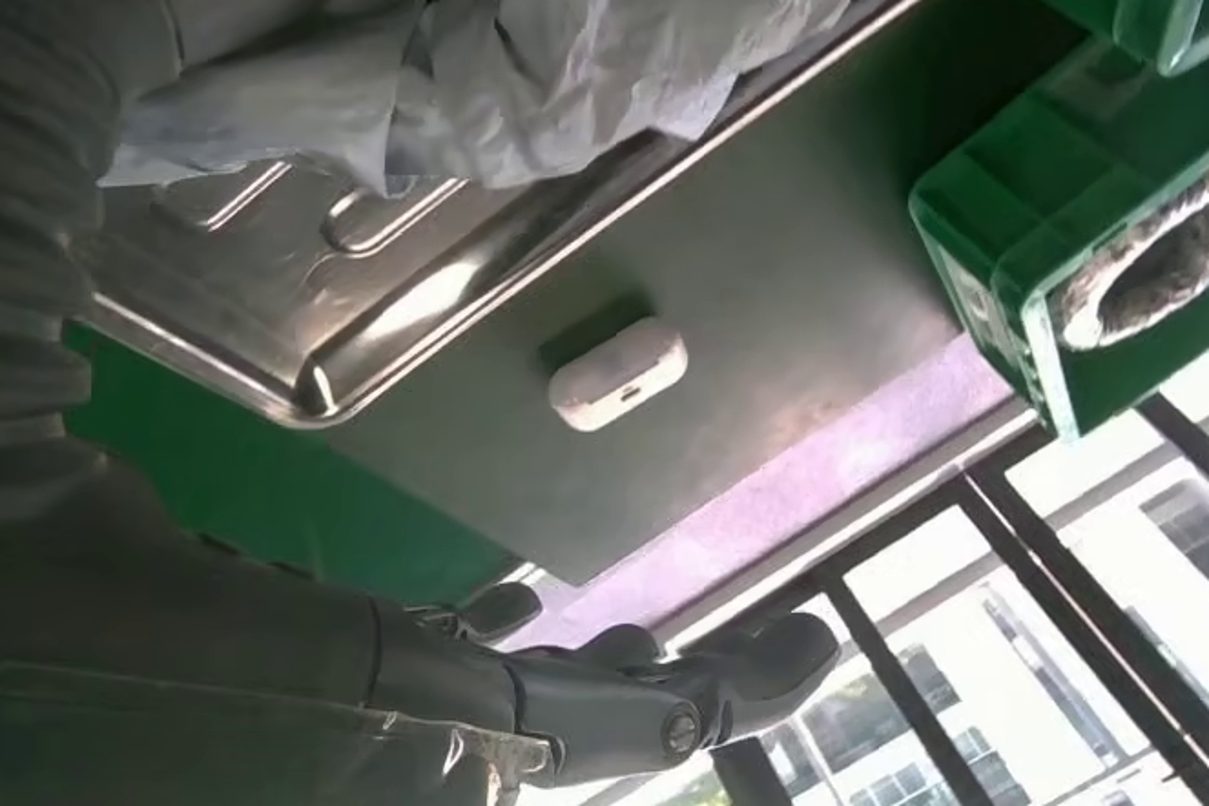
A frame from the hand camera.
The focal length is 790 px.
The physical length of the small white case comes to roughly 86 mm.
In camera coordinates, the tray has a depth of 297 mm.
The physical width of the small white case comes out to 42 mm.
